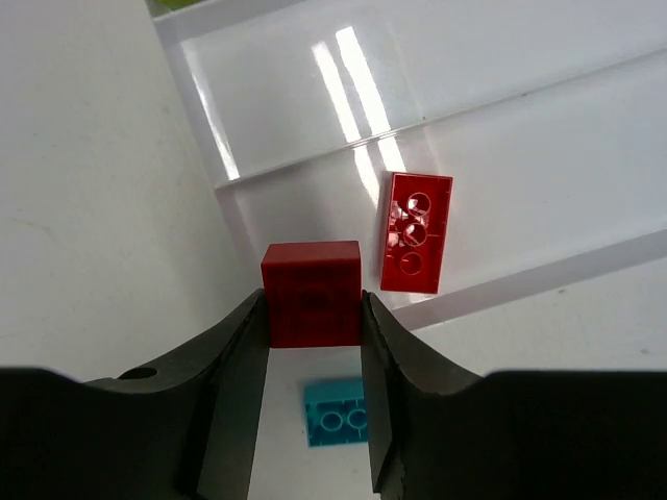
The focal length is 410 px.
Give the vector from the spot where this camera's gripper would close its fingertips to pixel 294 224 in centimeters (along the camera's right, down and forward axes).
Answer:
(-1.7, -3.5, 8.8)

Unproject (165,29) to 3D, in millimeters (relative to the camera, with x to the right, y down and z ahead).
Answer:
(-90, -121, 215)

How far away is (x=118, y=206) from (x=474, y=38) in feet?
0.724

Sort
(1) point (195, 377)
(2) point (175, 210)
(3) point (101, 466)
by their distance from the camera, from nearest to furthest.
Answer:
(3) point (101, 466) → (1) point (195, 377) → (2) point (175, 210)

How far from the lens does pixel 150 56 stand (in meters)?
0.219

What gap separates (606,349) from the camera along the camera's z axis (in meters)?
0.260

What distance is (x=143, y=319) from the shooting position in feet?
0.825

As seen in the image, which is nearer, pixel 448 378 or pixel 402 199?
pixel 448 378

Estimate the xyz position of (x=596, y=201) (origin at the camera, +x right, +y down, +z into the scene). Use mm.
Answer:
(154, -32, 237)

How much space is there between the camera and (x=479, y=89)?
0.222 meters

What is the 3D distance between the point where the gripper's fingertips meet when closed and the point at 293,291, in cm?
1.3

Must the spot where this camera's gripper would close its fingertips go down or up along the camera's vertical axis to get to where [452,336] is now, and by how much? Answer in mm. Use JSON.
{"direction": "down", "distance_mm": 34}

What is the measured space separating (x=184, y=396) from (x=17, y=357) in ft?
0.879

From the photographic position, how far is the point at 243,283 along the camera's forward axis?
24.7cm

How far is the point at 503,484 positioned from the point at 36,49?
0.285 meters

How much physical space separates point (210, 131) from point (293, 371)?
153 mm

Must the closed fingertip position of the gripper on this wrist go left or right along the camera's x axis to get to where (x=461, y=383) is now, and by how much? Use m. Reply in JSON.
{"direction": "right", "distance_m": 0.028}

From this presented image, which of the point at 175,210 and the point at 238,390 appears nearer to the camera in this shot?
the point at 238,390

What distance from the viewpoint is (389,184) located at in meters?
0.233

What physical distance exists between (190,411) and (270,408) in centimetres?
21.8

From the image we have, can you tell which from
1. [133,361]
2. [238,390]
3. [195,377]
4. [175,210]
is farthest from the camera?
[133,361]

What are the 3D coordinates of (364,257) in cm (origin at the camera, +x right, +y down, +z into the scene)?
(1.8, 0.1, 24.2)

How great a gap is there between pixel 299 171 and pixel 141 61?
0.340ft

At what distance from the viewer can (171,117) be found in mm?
226

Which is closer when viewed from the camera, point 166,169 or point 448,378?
point 448,378

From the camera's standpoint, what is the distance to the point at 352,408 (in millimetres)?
244

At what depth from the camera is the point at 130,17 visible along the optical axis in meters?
0.215
